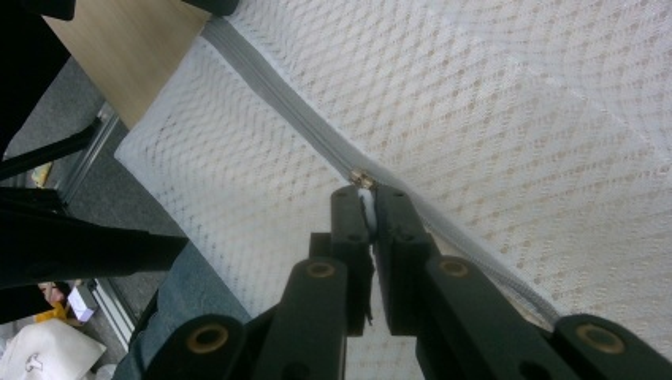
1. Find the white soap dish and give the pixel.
There isn't a white soap dish in this view.
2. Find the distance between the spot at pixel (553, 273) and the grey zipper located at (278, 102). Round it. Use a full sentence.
Between the spot at pixel (553, 273) and the grey zipper located at (278, 102), the distance is 14 centimetres.
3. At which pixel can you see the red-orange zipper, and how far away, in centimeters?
I can't tell, because I don't see any red-orange zipper.
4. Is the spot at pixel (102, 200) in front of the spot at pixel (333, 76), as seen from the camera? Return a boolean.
False
